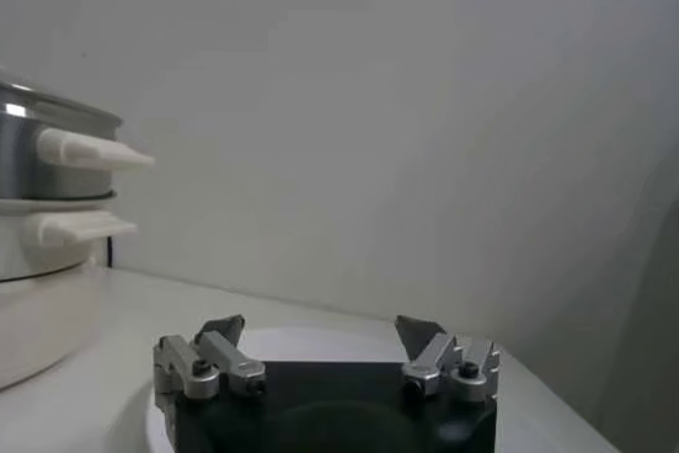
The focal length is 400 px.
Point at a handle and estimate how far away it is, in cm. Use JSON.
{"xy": [67, 148], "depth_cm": 28.1}
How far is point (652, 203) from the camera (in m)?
0.58
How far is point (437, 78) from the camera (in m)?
0.58
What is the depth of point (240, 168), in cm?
61.7
